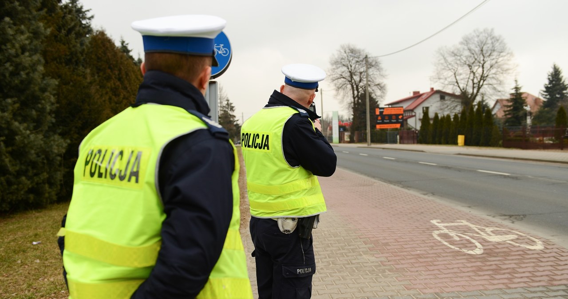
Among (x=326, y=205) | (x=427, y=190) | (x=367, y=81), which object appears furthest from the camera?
(x=367, y=81)

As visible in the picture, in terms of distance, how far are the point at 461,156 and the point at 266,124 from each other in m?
23.4

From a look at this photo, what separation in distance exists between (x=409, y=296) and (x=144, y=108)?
3.31m

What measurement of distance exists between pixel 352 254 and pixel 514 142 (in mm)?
30292

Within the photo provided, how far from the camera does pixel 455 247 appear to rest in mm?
5488

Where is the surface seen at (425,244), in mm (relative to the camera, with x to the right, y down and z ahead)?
(1954, 1310, 5668)

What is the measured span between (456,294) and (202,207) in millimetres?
3423

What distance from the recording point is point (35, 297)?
4000 mm

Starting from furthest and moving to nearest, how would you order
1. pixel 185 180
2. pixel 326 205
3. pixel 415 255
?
pixel 326 205
pixel 415 255
pixel 185 180

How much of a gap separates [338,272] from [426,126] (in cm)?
4837

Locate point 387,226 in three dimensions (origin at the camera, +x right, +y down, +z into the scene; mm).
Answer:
(1721, 1277, 6840)

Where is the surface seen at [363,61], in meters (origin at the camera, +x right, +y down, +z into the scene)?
(11.00, -12.16, 56.62)

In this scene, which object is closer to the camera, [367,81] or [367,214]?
[367,214]

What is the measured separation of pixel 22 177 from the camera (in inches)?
321

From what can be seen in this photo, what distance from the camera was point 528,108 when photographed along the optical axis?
59.0 metres

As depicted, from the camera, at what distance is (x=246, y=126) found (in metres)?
3.09

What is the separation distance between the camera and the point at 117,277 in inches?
50.9

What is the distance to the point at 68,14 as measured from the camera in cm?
1238

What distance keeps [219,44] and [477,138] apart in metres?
35.7

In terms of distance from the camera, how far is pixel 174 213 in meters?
1.24

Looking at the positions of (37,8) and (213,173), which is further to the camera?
(37,8)

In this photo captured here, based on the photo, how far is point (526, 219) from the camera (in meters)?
7.25

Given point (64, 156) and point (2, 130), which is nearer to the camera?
point (2, 130)
